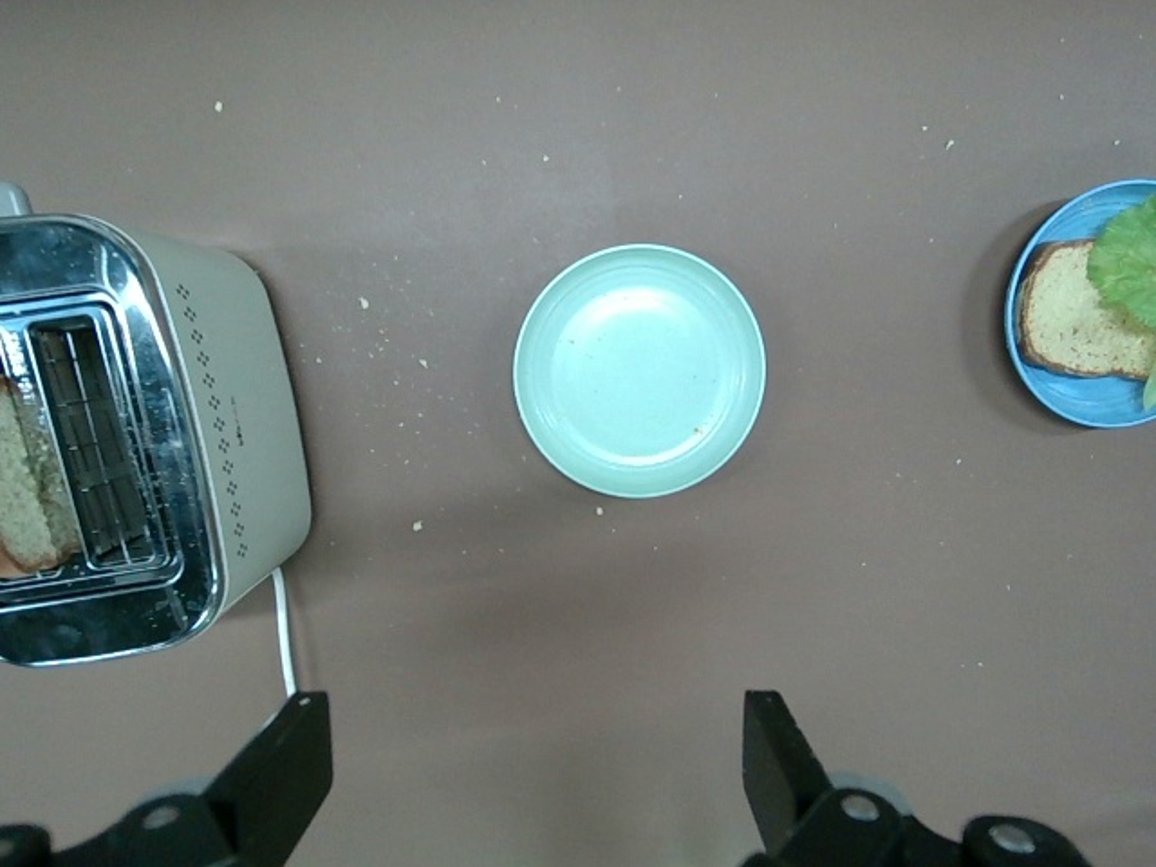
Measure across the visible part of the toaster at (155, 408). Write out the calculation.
Actual size: about 23.9 cm
Edge pixels: (155, 235), (155, 649)
Apparent size = 649 - 235 = 414 px
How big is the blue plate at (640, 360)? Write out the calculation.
Actual size: about 20.1 cm
Edge pixels: (549, 461), (729, 280)
Apparent size = sqrt((729 - 549)^2 + (461 - 280)^2) = 255 px
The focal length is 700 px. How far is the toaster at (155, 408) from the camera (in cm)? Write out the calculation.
Distance = focal length * actual size / apparent size = 700 * 23.9 / 414 = 40.4 cm
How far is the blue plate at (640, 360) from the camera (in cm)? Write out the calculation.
Distance = focal length * actual size / apparent size = 700 * 20.1 / 255 = 55.2 cm
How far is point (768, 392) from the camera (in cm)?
58.1
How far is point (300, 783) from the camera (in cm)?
13.4
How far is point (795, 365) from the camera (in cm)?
57.9
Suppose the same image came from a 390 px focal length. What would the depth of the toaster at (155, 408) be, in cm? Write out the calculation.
Distance = focal length * actual size / apparent size = 390 * 23.9 / 414 = 22.5 cm
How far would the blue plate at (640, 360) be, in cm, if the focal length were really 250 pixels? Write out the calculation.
Distance = focal length * actual size / apparent size = 250 * 20.1 / 255 = 19.7 cm
